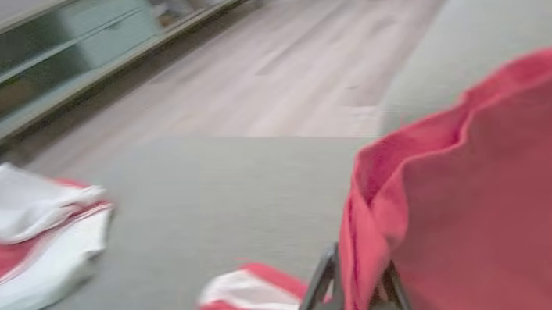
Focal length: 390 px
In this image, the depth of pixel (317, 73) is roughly 1.69 m.
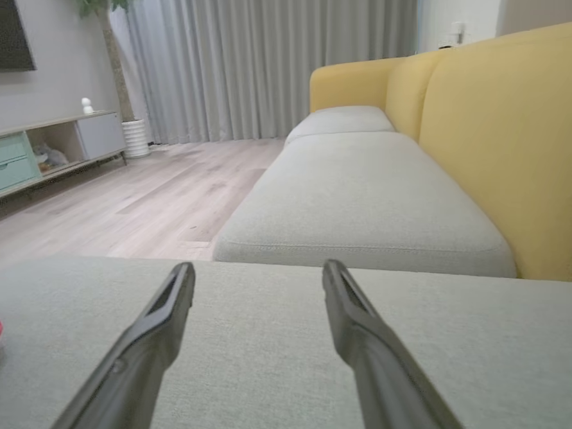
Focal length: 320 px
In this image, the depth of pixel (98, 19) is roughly 3.09 m.
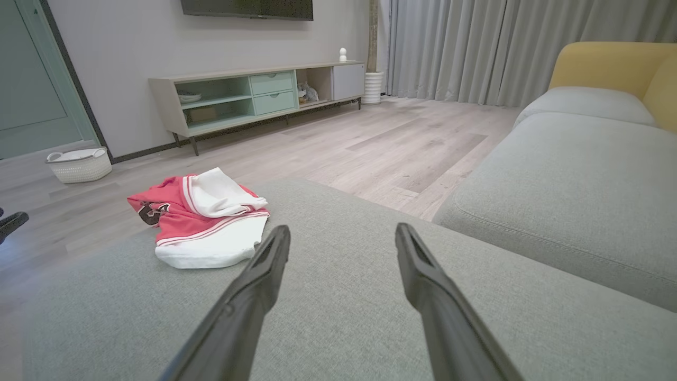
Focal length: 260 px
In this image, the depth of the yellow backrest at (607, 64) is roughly 1.84 m.
